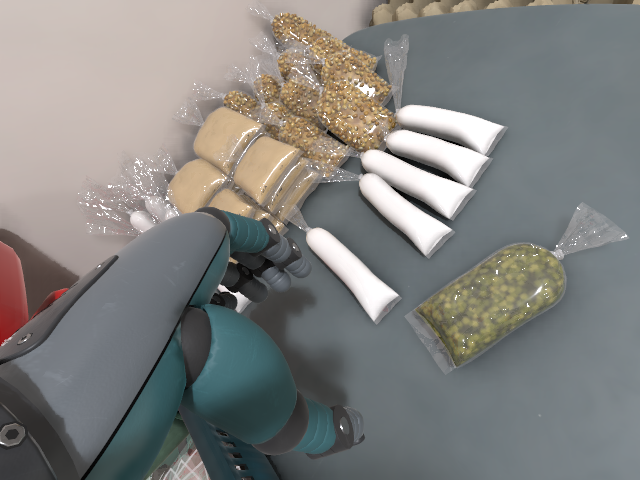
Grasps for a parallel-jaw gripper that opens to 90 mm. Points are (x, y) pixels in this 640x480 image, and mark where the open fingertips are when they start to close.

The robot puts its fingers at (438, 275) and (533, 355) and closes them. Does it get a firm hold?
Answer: Yes

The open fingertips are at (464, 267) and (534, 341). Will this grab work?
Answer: Yes

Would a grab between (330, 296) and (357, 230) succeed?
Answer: Yes

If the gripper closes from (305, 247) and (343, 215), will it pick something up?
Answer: No

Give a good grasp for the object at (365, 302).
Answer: [[329, 280], [362, 246]]

